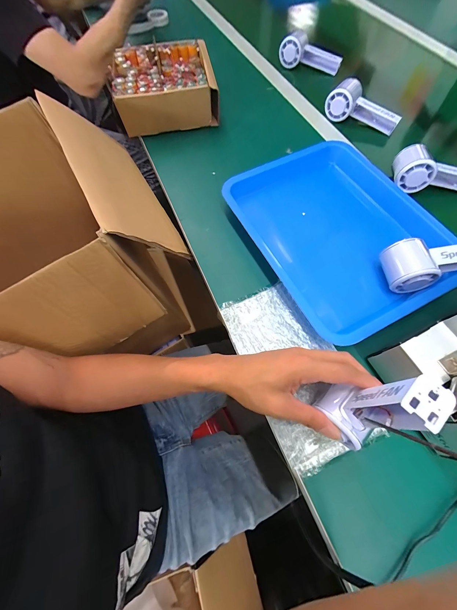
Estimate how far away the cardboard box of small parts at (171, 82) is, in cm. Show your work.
Edge pixels: (111, 88), (218, 88)
True span ~ 23.2 cm
Span in the image = 218 - 111 = 107 px
Focal length ~ 240 px
Distance from the camera = focal length * true span / span in the image = 240 * 23.2 / 107 = 52.0 cm
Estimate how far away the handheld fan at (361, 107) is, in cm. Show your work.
Edge pixels: (333, 89), (388, 136)
True span ~ 15.3 cm
Span in the image = sqrt((388 - 333)**2 + (136 - 89)**2) = 72 px
Distance from the camera = focal length * true span / span in the image = 240 * 15.3 / 72 = 51.0 cm
